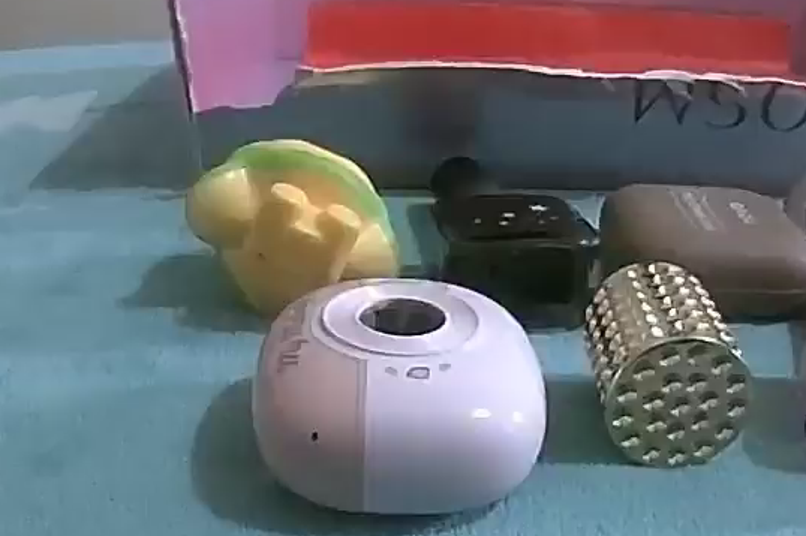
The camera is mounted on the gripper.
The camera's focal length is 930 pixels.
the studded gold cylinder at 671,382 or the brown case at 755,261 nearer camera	studded gold cylinder
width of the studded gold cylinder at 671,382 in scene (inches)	1
